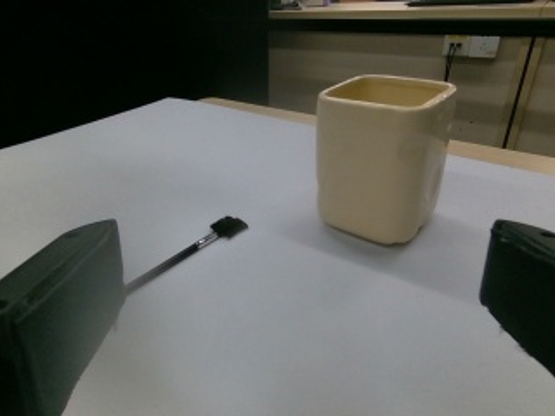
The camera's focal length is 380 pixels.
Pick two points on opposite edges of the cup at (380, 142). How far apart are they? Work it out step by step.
True size ≈ 13.4 cm
Edges: (368, 240), (389, 76)
Size in pixels = √((389 - 368)² + (240 - 76)²) = 165 px
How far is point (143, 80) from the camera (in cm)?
113.9
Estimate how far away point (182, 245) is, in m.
0.310
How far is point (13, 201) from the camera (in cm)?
39.3
